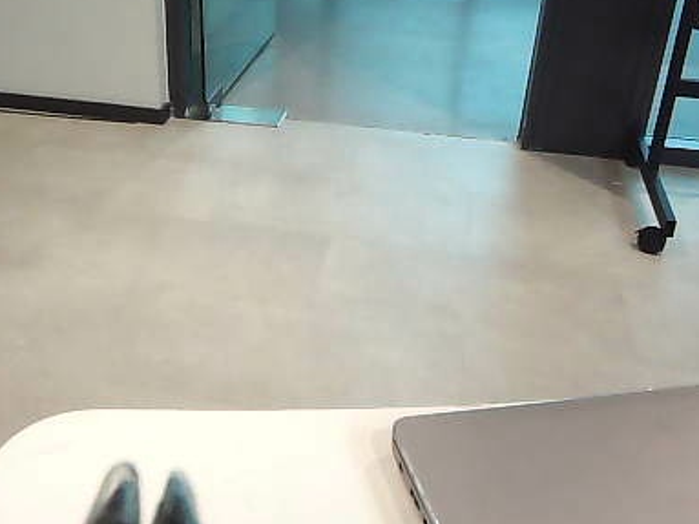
Hey, is the laptop at pixel [634, 504] within 46 cm of your fingertips right now?
Yes.
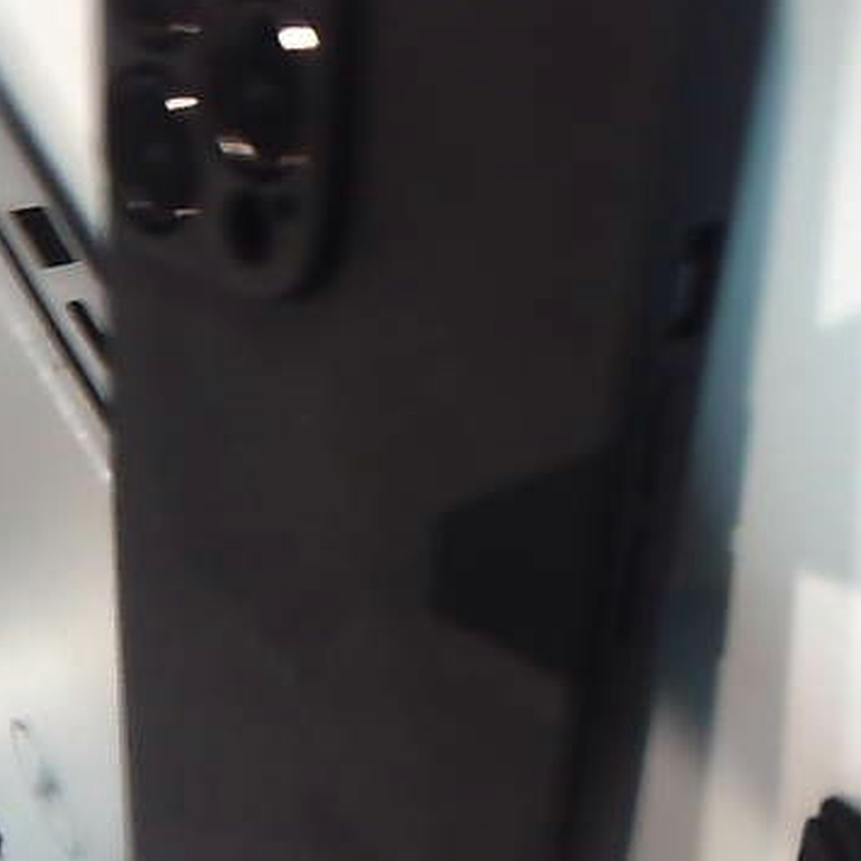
Hey, is the phone at pixel [432, 76] within 3 cm of your fingertips right now?
No.
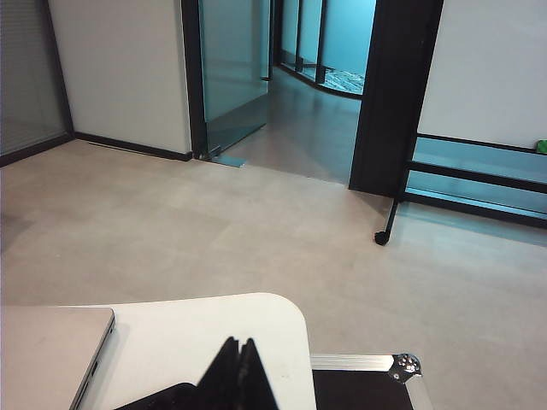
Hey, is the laptop at pixel [52, 345] within 20 cm of your fingertips right now?
No.
